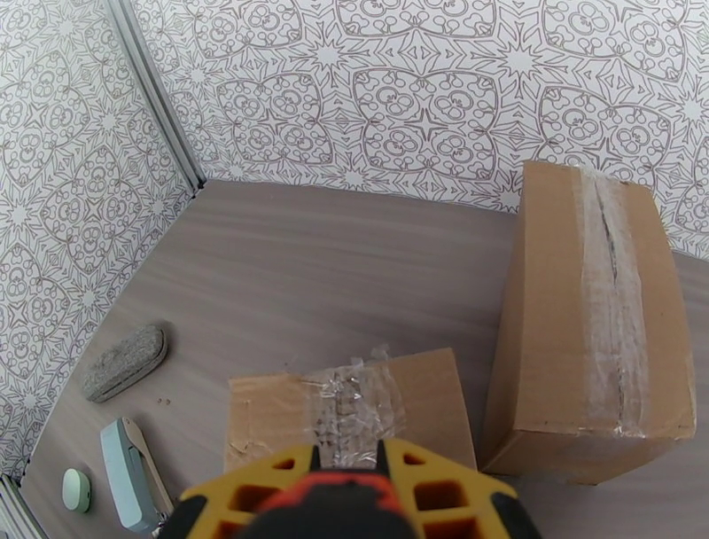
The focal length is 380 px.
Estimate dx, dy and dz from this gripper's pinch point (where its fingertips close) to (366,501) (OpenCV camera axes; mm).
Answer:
(1, -5, -29)

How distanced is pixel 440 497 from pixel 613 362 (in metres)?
0.171

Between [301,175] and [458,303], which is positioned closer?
[458,303]

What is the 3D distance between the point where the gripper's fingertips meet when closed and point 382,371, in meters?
0.093

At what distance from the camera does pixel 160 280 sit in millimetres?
521

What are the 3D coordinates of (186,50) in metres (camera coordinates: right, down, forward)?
(-0.267, -0.359, 0.477)

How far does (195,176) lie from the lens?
2.301 feet

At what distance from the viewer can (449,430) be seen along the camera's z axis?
161 millimetres

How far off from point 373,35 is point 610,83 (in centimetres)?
29.5

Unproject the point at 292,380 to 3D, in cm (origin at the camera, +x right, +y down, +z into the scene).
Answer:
(-3.2, 6.2, 20.3)

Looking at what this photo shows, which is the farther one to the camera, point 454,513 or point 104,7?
point 104,7

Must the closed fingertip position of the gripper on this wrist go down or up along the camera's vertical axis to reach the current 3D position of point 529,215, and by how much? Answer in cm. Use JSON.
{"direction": "up", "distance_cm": 9.0}

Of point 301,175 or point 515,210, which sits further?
point 301,175

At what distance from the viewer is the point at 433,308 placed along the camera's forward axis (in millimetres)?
406

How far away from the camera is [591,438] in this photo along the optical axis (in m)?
0.149

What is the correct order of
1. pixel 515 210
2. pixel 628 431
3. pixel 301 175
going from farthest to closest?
1. pixel 301 175
2. pixel 515 210
3. pixel 628 431

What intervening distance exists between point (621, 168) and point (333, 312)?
1.384ft

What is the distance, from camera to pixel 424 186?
0.538m

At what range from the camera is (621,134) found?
0.336 meters

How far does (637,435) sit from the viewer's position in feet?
0.446

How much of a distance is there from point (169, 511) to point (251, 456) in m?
0.226

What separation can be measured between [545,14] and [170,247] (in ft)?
2.079

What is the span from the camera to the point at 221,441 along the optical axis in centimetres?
34.5

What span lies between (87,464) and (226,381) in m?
0.249

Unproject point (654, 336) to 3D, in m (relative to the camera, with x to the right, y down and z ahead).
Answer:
(0.193, 0.041, 0.168)

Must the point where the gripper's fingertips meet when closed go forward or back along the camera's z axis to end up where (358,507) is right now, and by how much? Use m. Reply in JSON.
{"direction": "back", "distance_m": 0.031}

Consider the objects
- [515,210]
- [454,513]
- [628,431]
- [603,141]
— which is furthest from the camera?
[515,210]
